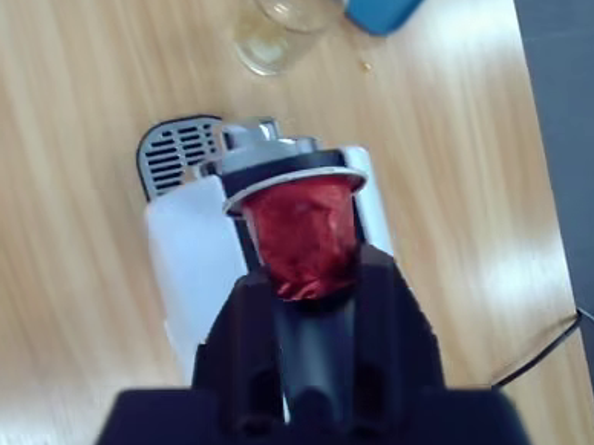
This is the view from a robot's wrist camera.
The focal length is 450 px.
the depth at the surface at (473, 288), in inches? About 17.4 inches
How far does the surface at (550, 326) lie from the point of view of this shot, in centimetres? About 47.0 centimetres
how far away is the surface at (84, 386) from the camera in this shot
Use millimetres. About 328 millimetres
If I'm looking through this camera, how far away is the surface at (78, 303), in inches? About 13.1 inches
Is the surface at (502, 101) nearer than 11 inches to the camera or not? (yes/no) No
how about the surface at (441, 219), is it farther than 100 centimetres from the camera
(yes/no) No
